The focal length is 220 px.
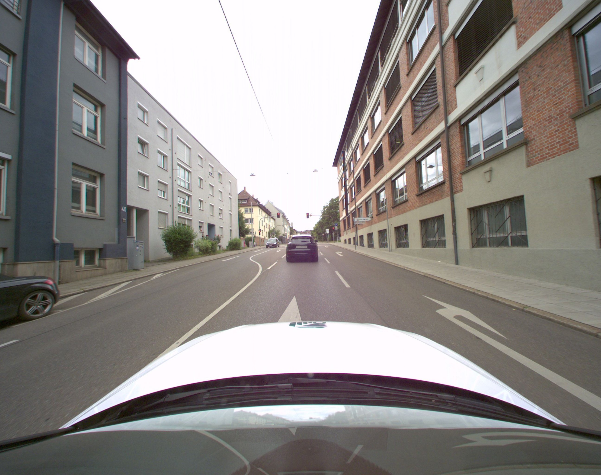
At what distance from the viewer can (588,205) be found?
17.1 ft

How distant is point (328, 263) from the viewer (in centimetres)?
1283

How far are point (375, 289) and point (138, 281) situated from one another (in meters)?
10.3

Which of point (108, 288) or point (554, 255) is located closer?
point (554, 255)

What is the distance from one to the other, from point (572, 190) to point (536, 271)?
2252mm

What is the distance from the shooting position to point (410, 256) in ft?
43.9

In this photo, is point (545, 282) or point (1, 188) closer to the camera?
point (545, 282)

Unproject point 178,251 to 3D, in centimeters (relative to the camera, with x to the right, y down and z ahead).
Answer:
(-1053, 129, 1873)

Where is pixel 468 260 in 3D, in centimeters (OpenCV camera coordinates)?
(664, 96, 913)

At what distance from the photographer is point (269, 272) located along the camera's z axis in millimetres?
9822

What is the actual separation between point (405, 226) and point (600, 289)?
10686mm

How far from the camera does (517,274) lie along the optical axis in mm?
7003

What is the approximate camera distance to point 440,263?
34.0ft

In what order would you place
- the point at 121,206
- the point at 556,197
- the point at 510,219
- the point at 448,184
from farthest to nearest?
the point at 121,206 → the point at 448,184 → the point at 510,219 → the point at 556,197

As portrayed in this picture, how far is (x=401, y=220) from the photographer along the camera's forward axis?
15.4 meters

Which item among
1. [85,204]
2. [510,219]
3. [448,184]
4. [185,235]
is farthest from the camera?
[185,235]

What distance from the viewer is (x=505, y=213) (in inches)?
295

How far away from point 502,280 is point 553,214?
2103 mm

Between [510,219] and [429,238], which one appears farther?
[429,238]

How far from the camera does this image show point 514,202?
714 centimetres

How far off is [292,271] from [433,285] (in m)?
5.33

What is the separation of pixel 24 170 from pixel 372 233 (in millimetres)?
22672

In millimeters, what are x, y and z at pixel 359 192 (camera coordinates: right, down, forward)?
(6661, -5194, 27265)
